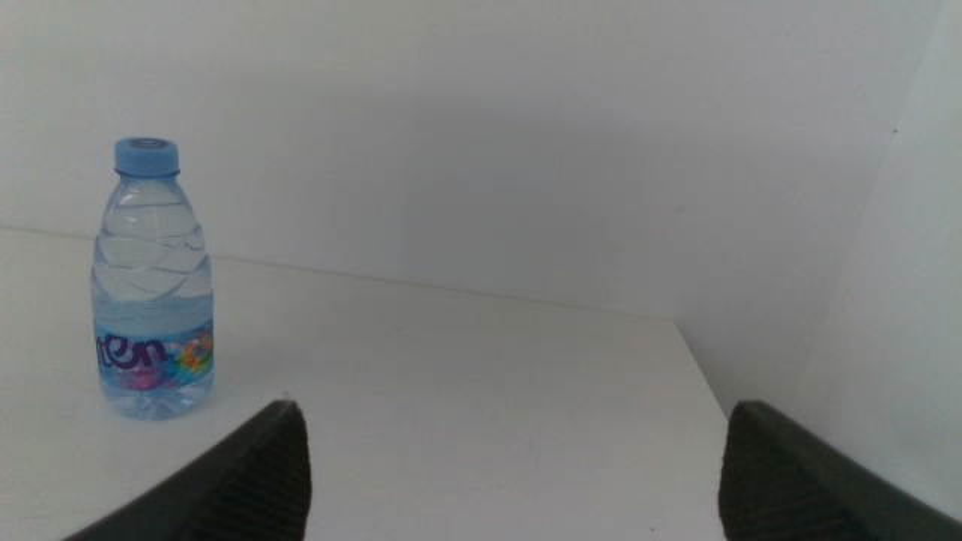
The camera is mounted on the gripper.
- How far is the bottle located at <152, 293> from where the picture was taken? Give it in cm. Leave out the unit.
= 38.3
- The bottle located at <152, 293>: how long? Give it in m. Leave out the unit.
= 0.165
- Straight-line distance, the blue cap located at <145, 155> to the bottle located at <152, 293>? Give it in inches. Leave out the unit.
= 3.0
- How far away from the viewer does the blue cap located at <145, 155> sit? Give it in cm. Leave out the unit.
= 36.7
